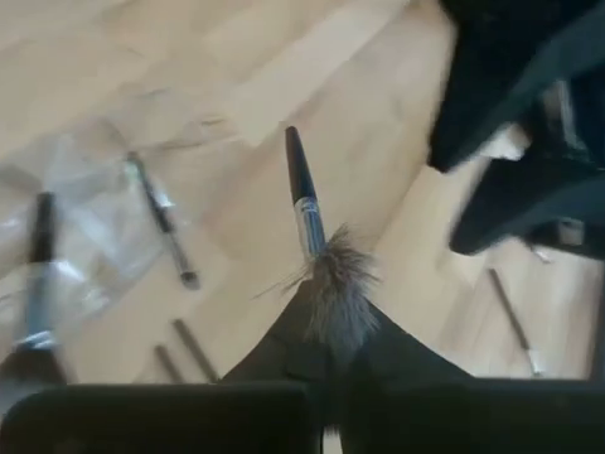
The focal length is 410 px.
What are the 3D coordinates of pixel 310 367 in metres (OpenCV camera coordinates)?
(0.001, 0.021, 0.063)

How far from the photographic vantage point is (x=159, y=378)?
241mm

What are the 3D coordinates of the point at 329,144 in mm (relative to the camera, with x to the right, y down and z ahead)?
(24, -75, 374)

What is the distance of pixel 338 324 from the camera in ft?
0.268

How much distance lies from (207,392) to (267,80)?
34.5 cm

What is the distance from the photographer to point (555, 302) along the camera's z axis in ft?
1.821

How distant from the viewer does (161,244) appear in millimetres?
262

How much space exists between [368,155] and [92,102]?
24.6cm

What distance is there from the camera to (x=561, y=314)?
0.556 meters

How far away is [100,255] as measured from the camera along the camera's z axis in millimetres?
238

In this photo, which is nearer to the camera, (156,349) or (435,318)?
(156,349)

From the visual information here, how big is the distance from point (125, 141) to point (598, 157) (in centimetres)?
25.8

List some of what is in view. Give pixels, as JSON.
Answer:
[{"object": "brush", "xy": [308, 216]}]

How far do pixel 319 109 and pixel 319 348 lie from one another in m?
0.333

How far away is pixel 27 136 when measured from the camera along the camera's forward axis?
23.0 centimetres

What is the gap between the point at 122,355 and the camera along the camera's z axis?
23.2 centimetres

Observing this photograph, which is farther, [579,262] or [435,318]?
[579,262]
